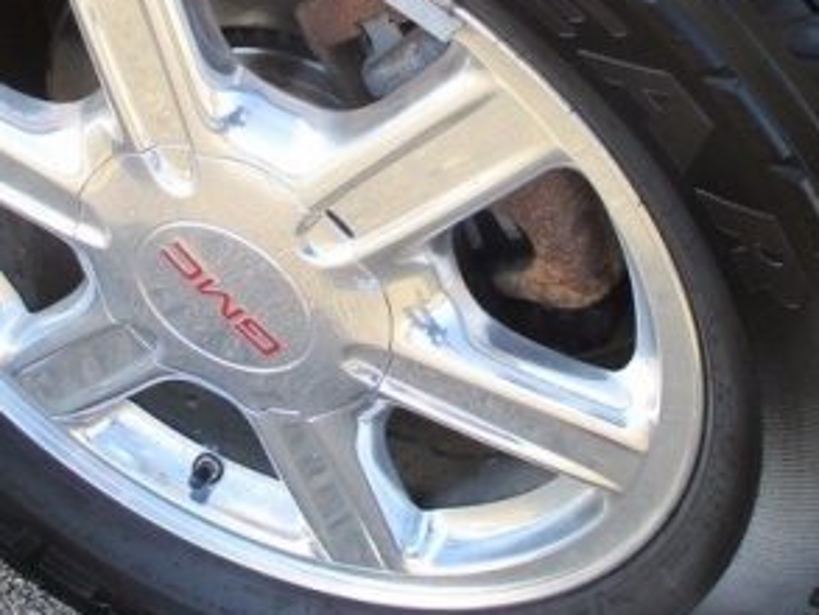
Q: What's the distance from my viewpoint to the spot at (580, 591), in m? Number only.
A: 1.53
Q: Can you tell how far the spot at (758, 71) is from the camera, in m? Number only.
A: 1.29
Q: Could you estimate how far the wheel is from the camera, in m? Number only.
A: 1.49
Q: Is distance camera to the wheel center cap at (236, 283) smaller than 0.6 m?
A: nope
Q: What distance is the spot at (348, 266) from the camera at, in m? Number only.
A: 1.46
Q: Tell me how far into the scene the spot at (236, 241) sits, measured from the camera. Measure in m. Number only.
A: 1.48
